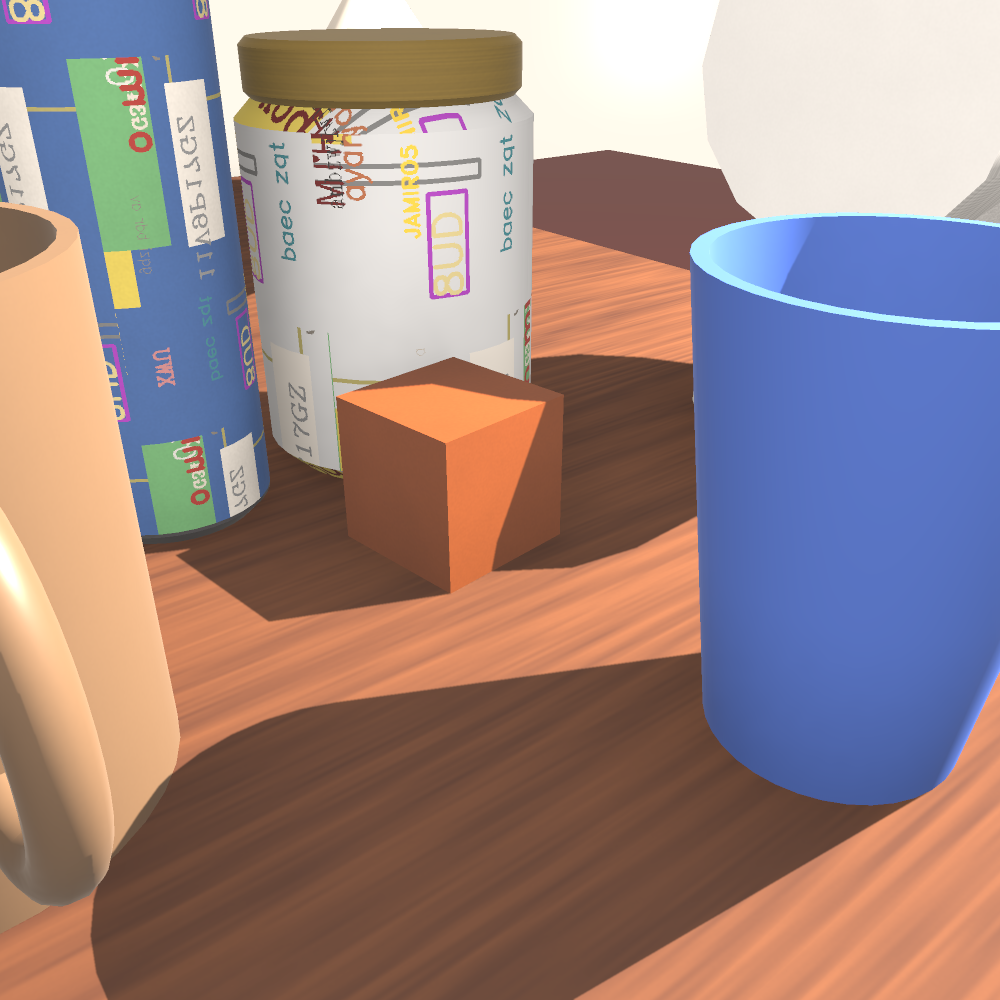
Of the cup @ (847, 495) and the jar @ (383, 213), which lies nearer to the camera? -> the cup
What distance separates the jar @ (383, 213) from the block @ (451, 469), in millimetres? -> 71 millimeters
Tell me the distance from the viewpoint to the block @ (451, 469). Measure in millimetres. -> 219 millimeters
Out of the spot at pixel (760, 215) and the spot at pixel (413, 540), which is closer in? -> the spot at pixel (413, 540)
